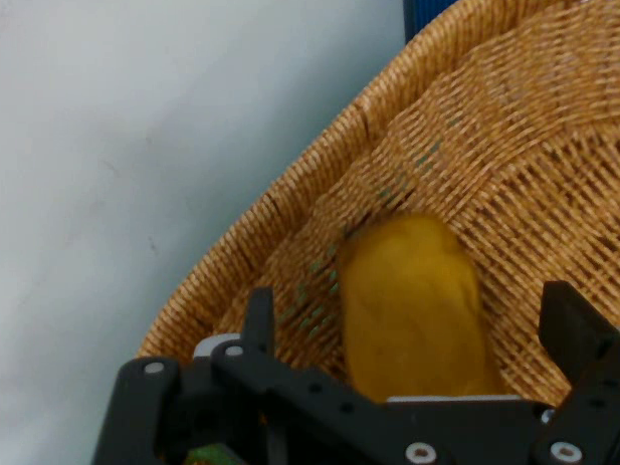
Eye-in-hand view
(1) From where this photo was taken, how far away is the potato at (413, 304)? Use mm. Number only.
Solution: 217
(2) What is the depth value of the surface at (332, 283)? Use mm. Number only.
Solution: 258
(3) What's the as-the-crow-flies distance from the surface at (572, 76) to the potato at (413, 304)? Use mm. Number only.
Solution: 130
(4) Distance of the surface at (66, 204) from the lens? Use mm. Number only.
Solution: 325
(5) Find the depth of the surface at (225, 9). Use mm. Number only.
Solution: 338
(6) Depth order question: does the surface at (238, 366) come after the surface at (357, 118) going away from the camera?
Solution: no
